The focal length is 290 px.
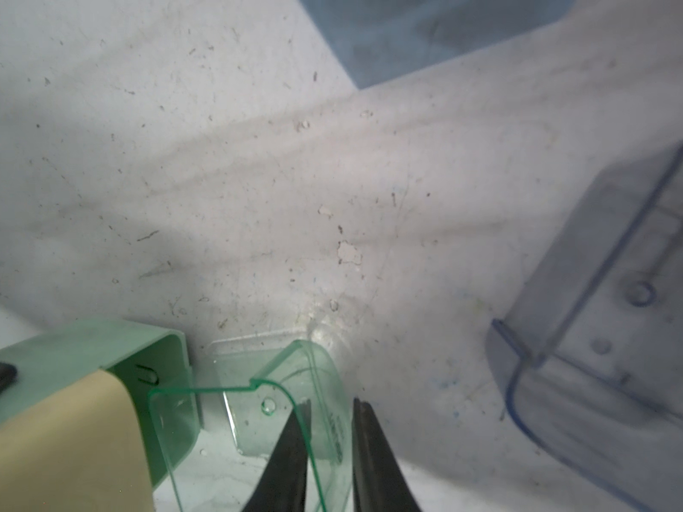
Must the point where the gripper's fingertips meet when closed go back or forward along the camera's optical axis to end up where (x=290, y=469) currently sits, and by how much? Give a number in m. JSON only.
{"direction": "back", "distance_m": 0.028}

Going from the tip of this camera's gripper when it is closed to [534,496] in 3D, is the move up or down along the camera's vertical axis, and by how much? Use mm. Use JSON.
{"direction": "down", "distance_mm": 21}

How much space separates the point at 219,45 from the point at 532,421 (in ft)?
0.507

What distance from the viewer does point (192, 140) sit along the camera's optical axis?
4.22 inches

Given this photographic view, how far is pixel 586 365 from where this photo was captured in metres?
0.084

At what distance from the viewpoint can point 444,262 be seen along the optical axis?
91 mm

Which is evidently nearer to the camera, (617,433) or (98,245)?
(617,433)

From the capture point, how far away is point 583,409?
0.283 feet

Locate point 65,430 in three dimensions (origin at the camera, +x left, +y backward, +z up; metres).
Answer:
(0.069, -0.069, -0.040)

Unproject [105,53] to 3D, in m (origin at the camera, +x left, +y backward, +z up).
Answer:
(0.096, -0.112, 0.076)

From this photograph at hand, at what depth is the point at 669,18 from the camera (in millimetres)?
69

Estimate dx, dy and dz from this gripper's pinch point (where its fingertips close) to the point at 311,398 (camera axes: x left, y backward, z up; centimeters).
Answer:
(0.7, -0.3, 0.5)

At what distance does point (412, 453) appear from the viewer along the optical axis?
10.4cm

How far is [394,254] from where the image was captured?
0.094m

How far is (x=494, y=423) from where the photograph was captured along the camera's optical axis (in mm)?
94

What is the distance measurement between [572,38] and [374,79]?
0.049 m

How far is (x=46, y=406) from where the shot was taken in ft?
0.229

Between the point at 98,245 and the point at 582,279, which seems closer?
the point at 582,279

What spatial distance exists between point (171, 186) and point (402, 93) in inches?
3.64

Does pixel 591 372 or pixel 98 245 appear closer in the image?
pixel 591 372

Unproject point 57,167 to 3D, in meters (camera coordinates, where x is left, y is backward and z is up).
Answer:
(0.133, -0.129, 0.039)

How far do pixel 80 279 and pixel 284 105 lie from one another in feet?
0.429

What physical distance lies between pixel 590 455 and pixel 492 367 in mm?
35

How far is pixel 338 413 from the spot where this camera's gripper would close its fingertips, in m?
0.010

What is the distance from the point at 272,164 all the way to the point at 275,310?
0.050 meters
